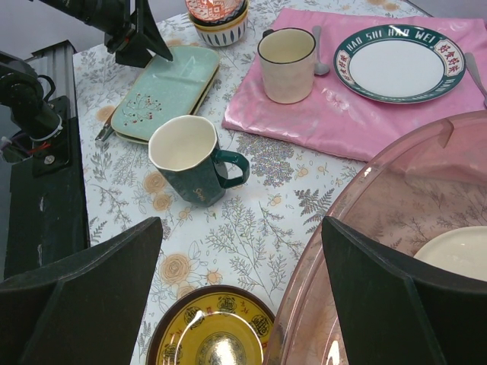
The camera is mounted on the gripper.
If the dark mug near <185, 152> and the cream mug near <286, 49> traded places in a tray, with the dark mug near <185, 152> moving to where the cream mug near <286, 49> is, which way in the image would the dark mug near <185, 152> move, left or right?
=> right
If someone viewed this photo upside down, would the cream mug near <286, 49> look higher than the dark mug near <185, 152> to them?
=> no
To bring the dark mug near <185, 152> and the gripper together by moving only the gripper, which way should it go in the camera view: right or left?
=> left
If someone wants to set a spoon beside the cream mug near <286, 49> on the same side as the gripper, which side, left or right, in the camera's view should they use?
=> left
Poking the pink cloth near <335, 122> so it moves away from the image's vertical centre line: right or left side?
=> left
